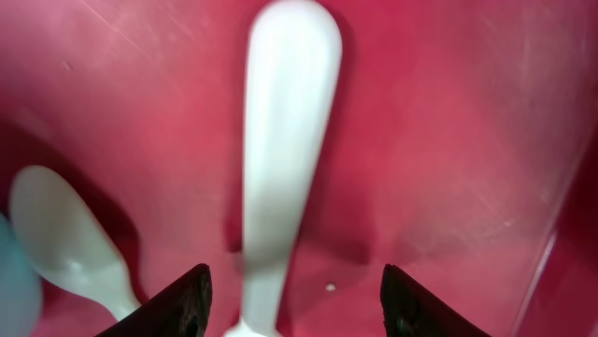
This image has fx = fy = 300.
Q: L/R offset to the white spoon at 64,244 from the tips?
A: It's 7.9 cm left.
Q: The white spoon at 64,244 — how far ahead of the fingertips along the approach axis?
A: I'd say 1.0 cm.
